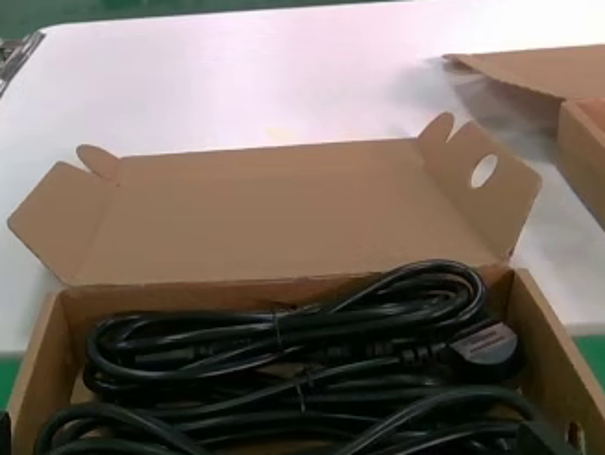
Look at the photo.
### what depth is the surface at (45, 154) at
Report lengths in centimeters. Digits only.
57.8

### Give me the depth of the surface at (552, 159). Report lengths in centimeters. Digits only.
54.3

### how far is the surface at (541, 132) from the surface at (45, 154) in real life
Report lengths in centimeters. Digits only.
39.6

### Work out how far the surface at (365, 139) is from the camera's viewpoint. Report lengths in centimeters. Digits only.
57.5

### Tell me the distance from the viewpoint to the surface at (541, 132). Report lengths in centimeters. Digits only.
57.7

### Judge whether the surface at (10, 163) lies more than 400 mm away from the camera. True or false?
True

